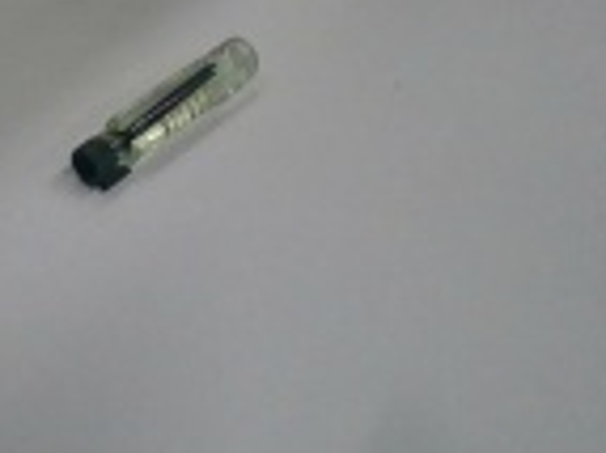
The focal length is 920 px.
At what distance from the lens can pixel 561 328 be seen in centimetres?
18.7

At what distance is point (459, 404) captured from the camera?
0.553ft

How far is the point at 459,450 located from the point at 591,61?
125 millimetres

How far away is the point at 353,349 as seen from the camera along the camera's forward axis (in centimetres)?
17.1

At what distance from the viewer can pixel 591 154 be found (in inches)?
8.89

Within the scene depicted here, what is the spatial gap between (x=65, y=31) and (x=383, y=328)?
0.337 feet

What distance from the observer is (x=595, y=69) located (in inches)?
9.78

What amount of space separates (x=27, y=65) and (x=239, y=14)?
0.184 feet

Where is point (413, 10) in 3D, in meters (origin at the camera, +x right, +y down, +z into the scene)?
(0.026, -0.054, 0.250)

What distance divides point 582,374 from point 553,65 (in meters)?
0.094

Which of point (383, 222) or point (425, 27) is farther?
point (425, 27)

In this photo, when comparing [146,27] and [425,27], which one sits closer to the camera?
[146,27]

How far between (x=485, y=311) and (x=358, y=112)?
57mm

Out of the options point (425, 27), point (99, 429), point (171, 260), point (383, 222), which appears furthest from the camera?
point (425, 27)

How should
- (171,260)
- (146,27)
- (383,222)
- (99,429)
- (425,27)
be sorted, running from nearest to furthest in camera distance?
(99,429), (171,260), (383,222), (146,27), (425,27)

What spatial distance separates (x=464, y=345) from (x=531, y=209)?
0.142ft

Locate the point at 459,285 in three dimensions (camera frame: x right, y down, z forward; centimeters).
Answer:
(2.9, 1.2, 18.8)

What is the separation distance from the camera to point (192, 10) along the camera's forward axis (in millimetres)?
230

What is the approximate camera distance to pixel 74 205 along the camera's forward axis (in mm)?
179

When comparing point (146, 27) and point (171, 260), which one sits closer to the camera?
point (171, 260)

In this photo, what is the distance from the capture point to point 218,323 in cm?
16.7

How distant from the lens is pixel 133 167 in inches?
7.18

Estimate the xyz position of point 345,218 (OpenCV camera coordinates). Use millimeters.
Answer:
(8, -1, 194)
